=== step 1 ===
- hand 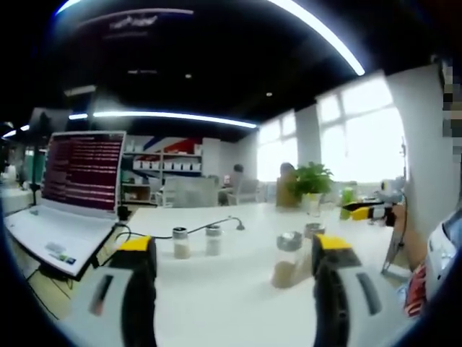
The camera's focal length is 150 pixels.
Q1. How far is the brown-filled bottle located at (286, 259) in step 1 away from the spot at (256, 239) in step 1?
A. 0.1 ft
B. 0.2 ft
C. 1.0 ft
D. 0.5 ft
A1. C

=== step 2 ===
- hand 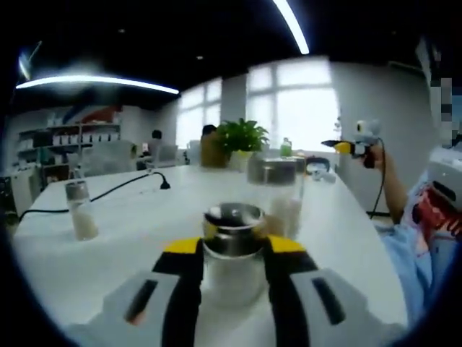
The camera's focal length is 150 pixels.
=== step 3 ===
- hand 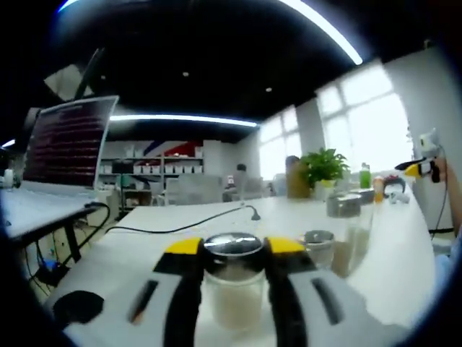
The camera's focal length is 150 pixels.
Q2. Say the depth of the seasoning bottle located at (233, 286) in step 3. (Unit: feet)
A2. 0.3 ft

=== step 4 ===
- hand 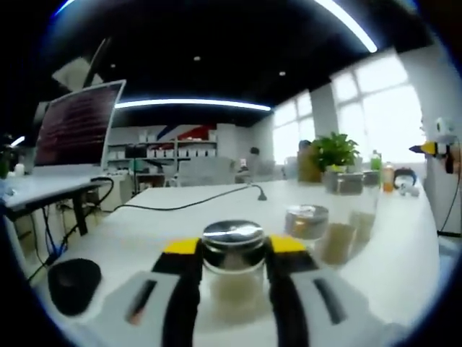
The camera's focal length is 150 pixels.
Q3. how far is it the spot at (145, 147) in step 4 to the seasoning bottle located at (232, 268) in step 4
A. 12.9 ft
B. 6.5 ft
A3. A

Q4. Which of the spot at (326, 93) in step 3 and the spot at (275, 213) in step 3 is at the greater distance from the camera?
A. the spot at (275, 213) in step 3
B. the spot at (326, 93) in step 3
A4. B

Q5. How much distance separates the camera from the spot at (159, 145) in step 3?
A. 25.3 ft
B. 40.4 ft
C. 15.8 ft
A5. C

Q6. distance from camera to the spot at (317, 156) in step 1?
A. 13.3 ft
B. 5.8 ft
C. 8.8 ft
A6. C

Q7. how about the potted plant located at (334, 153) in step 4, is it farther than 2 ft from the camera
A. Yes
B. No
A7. A

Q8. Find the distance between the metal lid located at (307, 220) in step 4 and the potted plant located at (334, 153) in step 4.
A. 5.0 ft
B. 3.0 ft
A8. B

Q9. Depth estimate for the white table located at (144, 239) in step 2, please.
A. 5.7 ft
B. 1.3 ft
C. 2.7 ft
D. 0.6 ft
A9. D

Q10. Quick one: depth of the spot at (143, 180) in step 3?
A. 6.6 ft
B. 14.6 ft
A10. B

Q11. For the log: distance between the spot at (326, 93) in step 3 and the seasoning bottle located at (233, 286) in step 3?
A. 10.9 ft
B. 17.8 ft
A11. A

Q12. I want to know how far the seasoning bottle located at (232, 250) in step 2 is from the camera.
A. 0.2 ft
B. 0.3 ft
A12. B

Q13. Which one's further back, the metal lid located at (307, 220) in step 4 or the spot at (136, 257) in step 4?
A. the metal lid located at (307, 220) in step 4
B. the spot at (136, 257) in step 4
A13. B

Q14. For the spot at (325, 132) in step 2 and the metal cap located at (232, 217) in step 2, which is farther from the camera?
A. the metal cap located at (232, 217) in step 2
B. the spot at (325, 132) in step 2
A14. B

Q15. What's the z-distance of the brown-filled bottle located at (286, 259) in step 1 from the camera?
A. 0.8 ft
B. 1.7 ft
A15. A

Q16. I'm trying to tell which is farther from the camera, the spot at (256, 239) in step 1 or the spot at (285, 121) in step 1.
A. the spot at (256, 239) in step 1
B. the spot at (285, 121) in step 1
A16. B

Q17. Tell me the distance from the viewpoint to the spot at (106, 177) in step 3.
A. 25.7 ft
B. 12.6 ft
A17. B

